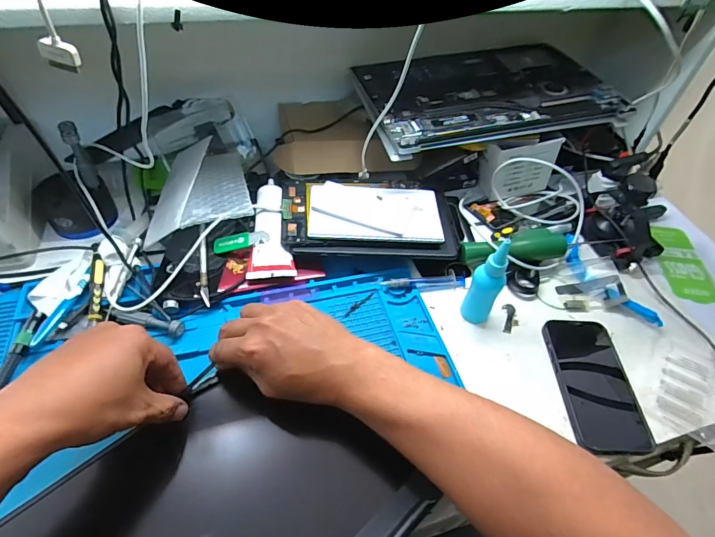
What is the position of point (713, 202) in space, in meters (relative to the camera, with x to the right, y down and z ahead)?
(1.105, -0.204, 1.267)

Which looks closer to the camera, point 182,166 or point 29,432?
point 29,432

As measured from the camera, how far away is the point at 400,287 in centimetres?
51.3

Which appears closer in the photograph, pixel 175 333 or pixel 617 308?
pixel 175 333

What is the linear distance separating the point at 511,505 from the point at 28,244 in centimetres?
58.4

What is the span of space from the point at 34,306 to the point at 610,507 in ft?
1.855

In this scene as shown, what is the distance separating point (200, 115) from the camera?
61.4cm

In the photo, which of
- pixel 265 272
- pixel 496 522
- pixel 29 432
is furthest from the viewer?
pixel 265 272

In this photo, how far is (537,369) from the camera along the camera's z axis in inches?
17.98

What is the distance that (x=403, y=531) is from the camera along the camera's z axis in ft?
1.105

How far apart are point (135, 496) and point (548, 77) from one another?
791 millimetres

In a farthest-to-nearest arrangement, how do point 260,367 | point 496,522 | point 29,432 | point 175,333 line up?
point 175,333 → point 260,367 → point 496,522 → point 29,432

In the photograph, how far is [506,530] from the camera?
276 millimetres

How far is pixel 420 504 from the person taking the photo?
348 mm

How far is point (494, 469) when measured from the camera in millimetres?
282

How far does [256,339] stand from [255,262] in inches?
6.47

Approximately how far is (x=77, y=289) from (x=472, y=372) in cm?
45.9

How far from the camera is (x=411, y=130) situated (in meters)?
0.530

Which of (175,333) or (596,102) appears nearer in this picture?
(175,333)

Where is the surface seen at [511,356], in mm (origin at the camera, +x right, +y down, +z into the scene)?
(175, 100, 464)

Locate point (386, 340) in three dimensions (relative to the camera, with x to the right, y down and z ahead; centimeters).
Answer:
(3.4, 8.3, 47.0)

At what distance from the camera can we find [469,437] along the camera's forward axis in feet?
0.965

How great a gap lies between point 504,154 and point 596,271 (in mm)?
205
